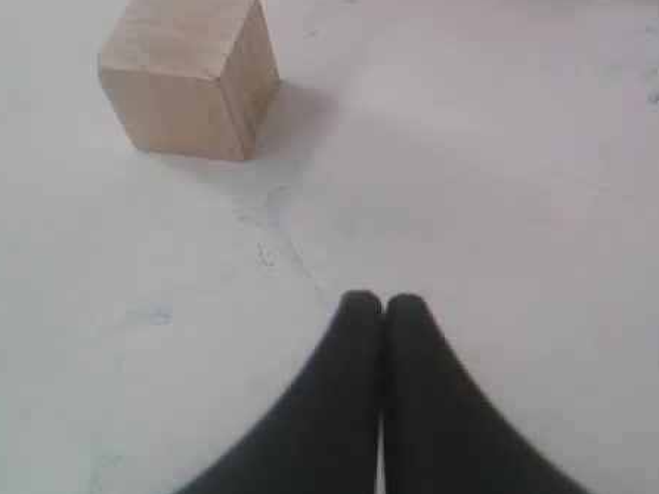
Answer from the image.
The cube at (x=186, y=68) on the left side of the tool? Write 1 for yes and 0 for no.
1

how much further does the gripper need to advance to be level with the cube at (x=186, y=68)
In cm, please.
The approach-axis offset between the TCP and the cube at (x=186, y=68) is 22.2cm.

